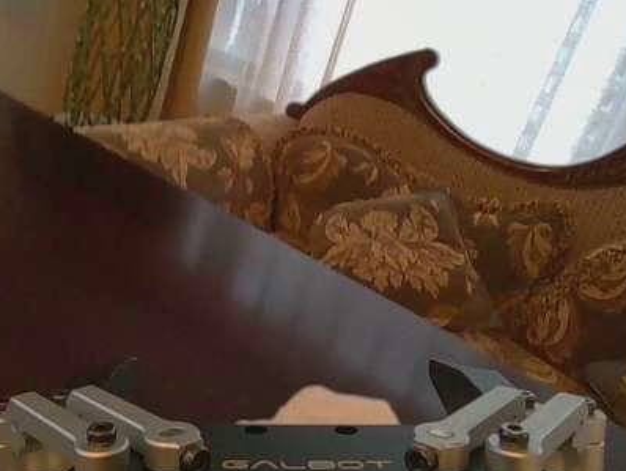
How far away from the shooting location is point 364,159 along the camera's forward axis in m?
1.501

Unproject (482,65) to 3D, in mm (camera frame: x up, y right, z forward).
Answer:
(580, 572, 2149)

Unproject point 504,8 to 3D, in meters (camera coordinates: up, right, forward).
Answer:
(0.749, 0.627, 2.083)

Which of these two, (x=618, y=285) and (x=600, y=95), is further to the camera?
(x=600, y=95)

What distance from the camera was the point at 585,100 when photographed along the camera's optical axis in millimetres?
2026

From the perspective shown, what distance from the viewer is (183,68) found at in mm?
2634

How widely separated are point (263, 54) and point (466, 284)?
1650 mm

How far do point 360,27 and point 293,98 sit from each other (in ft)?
1.274

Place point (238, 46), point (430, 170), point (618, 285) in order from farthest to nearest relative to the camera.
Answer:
point (238, 46)
point (430, 170)
point (618, 285)

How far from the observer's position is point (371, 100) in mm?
1687

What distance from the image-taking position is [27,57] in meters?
2.563

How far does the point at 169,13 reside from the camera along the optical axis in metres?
1.910

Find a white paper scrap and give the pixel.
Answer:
(320, 405)

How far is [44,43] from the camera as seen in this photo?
8.534 feet

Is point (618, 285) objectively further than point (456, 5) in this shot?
No

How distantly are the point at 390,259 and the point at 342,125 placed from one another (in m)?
0.543

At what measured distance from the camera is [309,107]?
178.0 cm

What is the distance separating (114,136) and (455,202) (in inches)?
30.33
